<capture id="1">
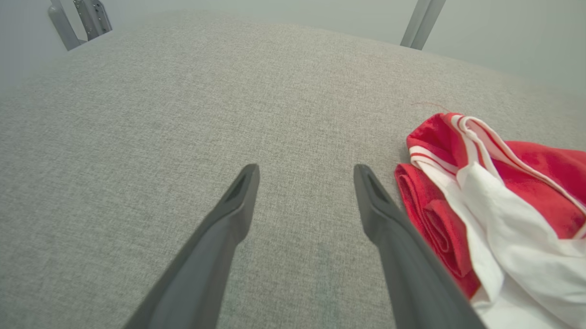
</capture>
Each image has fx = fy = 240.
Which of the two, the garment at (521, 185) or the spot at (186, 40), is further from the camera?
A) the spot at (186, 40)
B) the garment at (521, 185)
A
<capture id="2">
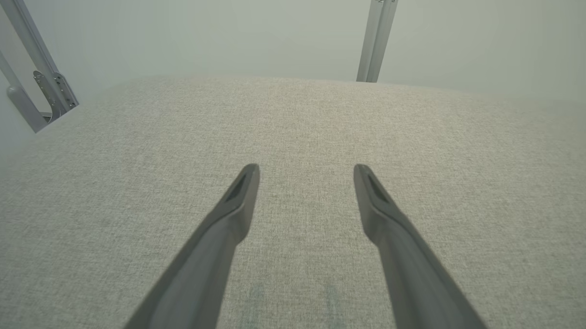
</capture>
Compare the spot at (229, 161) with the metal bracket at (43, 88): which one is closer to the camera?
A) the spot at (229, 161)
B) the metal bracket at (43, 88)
A
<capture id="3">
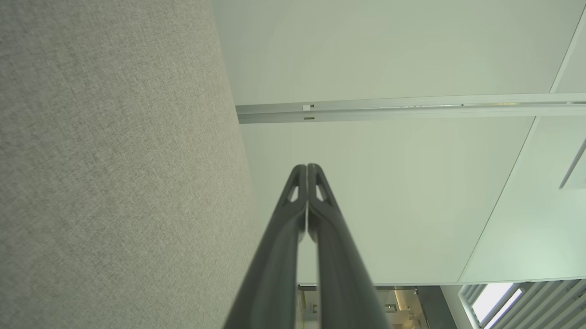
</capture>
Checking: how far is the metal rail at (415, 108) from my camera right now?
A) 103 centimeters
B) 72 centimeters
B
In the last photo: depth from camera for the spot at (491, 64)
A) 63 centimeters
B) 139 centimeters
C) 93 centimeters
A
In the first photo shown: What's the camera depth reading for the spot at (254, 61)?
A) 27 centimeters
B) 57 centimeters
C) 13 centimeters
A
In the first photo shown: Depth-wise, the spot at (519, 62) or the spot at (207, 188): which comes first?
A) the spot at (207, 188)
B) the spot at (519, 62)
A
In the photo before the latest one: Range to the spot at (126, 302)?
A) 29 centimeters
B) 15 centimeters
B
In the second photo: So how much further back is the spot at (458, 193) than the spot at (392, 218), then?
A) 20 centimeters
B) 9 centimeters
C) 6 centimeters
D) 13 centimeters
D
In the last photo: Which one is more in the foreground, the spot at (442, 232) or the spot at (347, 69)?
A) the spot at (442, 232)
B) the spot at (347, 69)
B
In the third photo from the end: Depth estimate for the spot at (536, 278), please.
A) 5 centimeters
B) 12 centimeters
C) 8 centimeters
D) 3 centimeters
B
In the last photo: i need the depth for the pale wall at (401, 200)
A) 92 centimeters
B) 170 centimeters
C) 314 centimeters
A
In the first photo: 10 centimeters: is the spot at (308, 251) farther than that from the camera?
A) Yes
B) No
A
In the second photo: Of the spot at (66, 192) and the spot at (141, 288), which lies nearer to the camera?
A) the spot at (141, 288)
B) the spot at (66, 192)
A
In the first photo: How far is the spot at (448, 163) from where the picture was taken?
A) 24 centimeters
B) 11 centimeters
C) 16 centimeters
C
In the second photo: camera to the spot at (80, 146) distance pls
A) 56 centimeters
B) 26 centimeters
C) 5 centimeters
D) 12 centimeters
B
